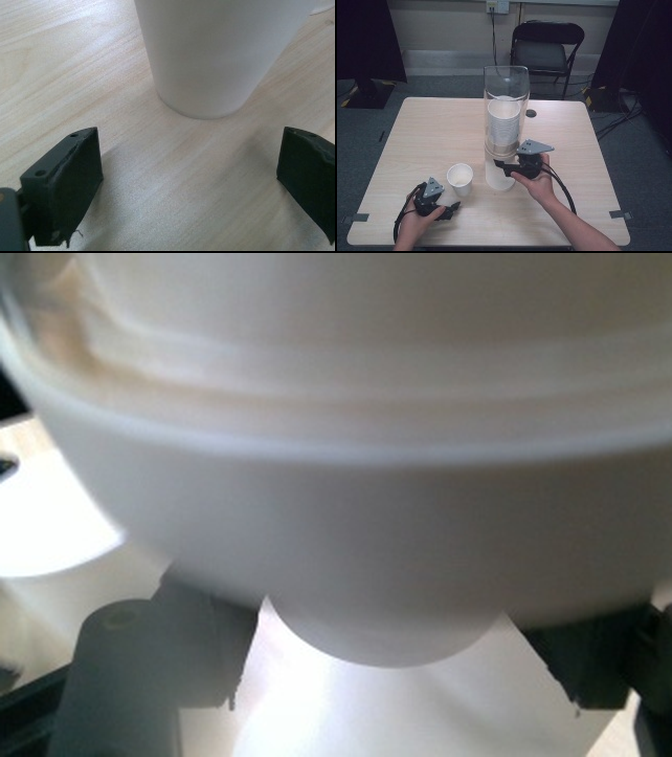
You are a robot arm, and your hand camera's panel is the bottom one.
How much distance separates the camera from the surface at (513, 732)? No need to be exact. -> 7 inches.
Camera distance of the surface at (343, 720)? No need to be exact. -> 7 inches.
Guess how far the surface at (297, 686) is from the lens. No need to be exact. -> 8 inches.
I'd like the distance from the camera to the surface at (277, 673). No need to be exact. -> 8 inches.
In terms of depth, which comes first from the camera: the surface at (412, 732) or the surface at (265, 661)? -> The surface at (412, 732).
